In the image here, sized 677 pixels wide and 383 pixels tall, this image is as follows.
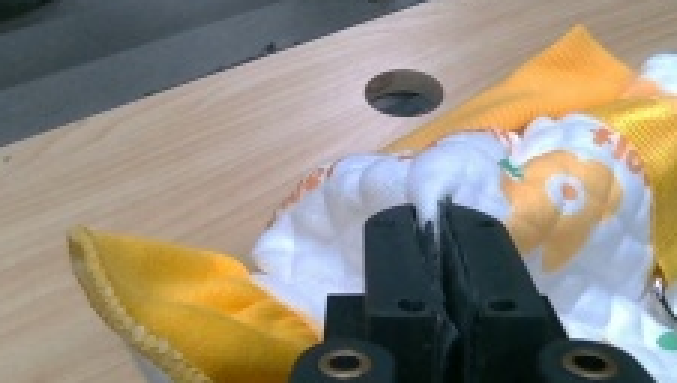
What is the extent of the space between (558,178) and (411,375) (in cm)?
5.3

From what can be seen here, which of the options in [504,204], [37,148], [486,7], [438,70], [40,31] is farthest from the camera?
[40,31]

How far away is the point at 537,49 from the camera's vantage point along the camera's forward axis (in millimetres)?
436

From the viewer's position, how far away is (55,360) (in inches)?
11.00

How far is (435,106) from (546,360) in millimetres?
337

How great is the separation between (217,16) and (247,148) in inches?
49.86

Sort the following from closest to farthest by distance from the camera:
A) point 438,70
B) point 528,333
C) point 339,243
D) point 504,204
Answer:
point 528,333
point 504,204
point 339,243
point 438,70

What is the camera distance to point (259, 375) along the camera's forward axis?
12.4 cm

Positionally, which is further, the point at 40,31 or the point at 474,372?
the point at 40,31

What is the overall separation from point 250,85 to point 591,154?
1.020ft

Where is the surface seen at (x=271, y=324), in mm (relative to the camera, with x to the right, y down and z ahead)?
(-14, 27, 133)

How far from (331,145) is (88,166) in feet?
0.445

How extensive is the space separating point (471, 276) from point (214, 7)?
5.254 ft

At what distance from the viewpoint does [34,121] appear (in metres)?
1.299

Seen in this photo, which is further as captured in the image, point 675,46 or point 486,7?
point 486,7

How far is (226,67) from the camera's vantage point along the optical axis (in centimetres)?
141.5

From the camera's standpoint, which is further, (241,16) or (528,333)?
(241,16)

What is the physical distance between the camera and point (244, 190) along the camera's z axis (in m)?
0.350

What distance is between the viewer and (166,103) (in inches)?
16.01

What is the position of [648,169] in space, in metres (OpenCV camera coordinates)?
(0.066, -0.005, 0.137)

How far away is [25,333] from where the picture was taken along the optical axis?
0.290 meters

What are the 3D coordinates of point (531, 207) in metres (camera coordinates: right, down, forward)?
(0.032, 0.003, 0.108)

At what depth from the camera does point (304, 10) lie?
1.573m
